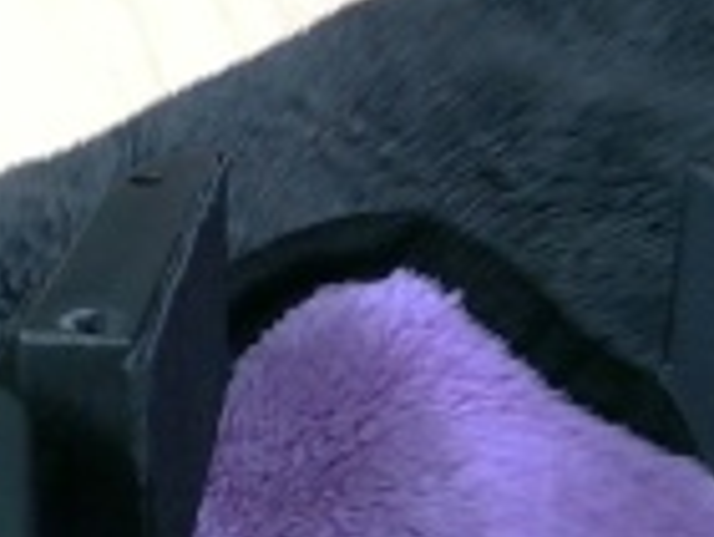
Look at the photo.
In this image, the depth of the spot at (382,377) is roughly 113mm.
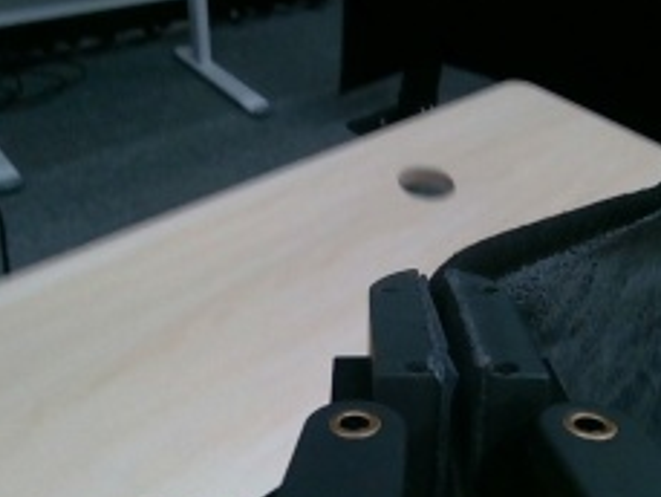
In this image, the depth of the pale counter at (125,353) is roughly 383mm.
